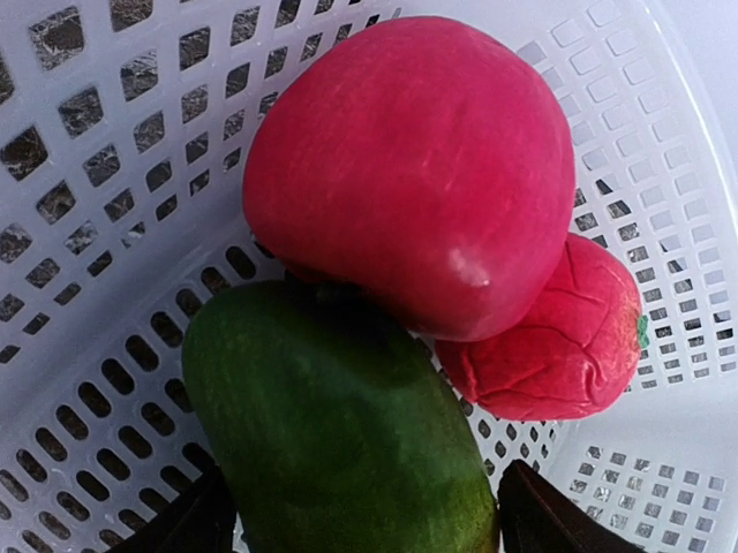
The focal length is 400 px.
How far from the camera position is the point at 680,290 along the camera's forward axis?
0.121 metres

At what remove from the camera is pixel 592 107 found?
0.105 m

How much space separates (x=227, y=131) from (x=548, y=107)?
68 mm

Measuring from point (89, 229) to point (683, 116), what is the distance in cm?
16.4

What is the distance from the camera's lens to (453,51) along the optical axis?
62mm

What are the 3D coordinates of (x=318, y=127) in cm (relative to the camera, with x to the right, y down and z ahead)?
(-0.7, -2.5, 6.2)

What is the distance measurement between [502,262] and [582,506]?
0.166 metres

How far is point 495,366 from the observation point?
4.10 inches

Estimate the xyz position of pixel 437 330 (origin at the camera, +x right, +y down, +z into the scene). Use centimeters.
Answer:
(1.4, 0.9, 6.9)

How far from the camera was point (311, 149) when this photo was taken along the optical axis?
0.062 meters

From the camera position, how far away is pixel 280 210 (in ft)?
0.217

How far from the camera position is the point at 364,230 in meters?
0.060

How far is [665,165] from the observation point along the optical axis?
0.333 feet

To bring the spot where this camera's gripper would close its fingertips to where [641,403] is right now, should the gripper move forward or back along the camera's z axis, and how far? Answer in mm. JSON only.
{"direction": "forward", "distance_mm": 64}

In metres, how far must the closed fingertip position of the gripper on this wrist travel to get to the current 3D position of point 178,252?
0.080

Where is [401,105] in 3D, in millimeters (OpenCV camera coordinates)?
(7, -28, 59)

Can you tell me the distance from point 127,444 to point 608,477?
0.666 feet

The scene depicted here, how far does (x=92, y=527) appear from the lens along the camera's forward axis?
0.255ft

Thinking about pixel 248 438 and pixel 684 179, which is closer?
pixel 248 438

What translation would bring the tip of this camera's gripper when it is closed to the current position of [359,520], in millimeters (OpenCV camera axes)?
(-2, -10, -30)

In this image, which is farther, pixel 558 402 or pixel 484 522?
pixel 558 402

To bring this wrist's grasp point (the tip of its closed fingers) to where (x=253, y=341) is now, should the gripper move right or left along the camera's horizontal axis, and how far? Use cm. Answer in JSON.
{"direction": "left", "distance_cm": 2.3}

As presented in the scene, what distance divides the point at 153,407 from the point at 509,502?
95 millimetres

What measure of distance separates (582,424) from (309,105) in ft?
0.661

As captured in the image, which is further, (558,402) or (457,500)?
(558,402)
